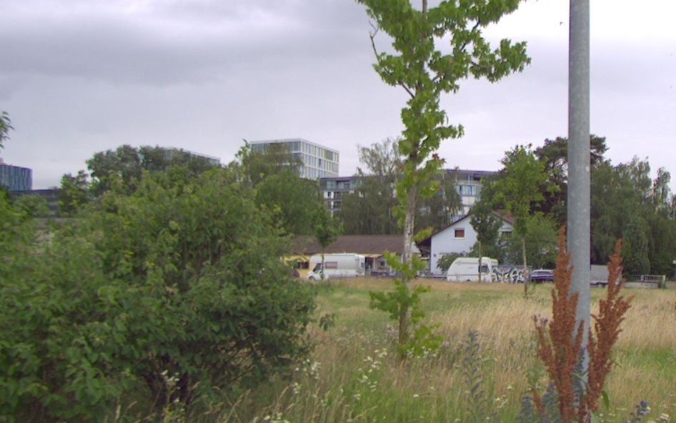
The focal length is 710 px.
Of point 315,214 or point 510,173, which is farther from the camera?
point 315,214

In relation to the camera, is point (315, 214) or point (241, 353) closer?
point (241, 353)

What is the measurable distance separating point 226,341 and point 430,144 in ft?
10.4

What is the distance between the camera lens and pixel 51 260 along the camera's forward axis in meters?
4.46

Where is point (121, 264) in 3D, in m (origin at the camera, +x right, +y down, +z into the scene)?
(-1.54, 0.37, 5.22)

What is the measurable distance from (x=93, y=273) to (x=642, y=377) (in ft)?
19.8

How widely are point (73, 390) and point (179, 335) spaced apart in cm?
194

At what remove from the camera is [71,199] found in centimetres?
582

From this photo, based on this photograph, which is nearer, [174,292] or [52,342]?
[52,342]

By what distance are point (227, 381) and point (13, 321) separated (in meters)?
2.73

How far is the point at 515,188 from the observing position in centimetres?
2545

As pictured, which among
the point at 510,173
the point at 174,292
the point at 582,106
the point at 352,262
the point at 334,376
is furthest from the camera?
the point at 352,262

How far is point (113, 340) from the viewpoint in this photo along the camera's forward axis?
4404 millimetres

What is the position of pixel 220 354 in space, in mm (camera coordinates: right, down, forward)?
(-956, 1134, 5840)

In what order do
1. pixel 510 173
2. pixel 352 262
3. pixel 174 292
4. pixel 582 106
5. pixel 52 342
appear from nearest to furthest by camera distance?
pixel 52 342 → pixel 582 106 → pixel 174 292 → pixel 510 173 → pixel 352 262

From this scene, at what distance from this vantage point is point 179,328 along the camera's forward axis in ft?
15.9

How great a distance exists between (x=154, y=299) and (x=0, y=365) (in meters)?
1.16

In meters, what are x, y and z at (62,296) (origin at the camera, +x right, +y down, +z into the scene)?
(-1.64, 0.49, 4.35)

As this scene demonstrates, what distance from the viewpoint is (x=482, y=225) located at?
48491 mm

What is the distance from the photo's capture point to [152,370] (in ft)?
18.3

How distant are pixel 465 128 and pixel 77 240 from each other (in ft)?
13.3

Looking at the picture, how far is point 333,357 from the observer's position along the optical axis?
313 inches

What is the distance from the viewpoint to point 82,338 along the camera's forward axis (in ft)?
14.0
